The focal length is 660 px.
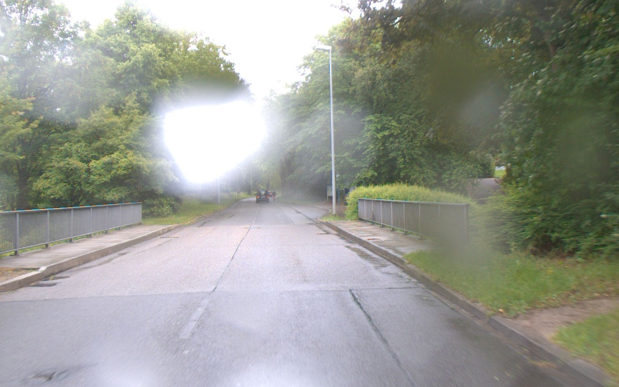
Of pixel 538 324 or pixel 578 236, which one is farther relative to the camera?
pixel 578 236

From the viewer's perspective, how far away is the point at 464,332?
23.3 ft

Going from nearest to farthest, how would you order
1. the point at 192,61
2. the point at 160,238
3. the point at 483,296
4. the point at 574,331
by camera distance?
the point at 574,331 → the point at 483,296 → the point at 160,238 → the point at 192,61

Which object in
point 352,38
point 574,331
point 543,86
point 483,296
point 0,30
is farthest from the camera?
point 0,30

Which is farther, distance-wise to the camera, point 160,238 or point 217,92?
point 217,92

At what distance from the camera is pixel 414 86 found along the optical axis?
37.6 metres

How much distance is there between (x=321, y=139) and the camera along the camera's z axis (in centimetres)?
3895

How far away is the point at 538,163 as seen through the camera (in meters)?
10.5

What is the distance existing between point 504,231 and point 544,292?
4.55 m

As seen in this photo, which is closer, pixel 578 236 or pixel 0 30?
pixel 578 236

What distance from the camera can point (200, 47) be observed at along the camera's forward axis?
5053cm

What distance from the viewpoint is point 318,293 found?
989 cm

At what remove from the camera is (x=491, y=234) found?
42.5ft

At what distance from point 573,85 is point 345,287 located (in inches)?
179

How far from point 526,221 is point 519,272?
2327 millimetres

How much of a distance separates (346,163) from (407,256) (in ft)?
81.0

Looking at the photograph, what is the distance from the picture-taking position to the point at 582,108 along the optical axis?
9858 mm

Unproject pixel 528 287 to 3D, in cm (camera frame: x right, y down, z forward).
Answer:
(290, 118, 867)

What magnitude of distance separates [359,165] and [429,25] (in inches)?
974

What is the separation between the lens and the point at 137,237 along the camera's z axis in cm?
2201

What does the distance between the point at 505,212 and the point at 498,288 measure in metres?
3.92

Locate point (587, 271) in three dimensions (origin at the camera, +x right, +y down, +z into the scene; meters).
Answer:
(3.96, 1.07, 9.31)

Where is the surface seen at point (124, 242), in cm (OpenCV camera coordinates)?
(-551, 141, 1974)
